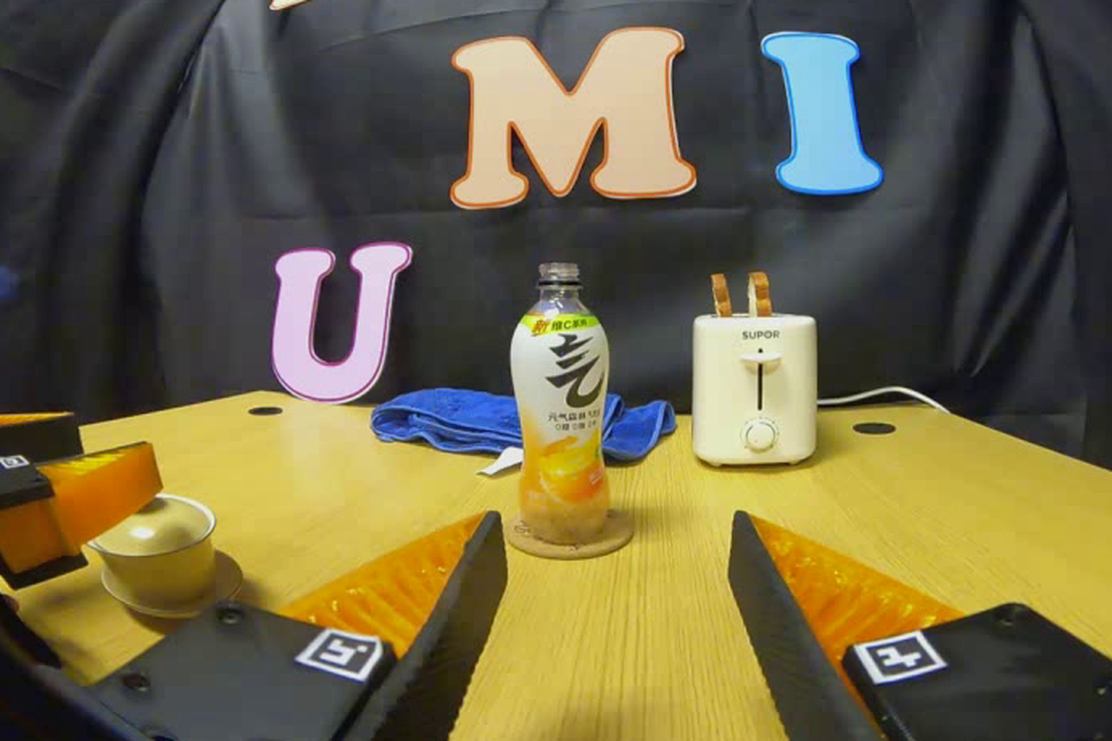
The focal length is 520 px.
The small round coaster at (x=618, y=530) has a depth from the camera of 356 mm.
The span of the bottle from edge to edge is 55 mm.
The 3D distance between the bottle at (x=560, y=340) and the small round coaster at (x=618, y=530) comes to 181 mm.
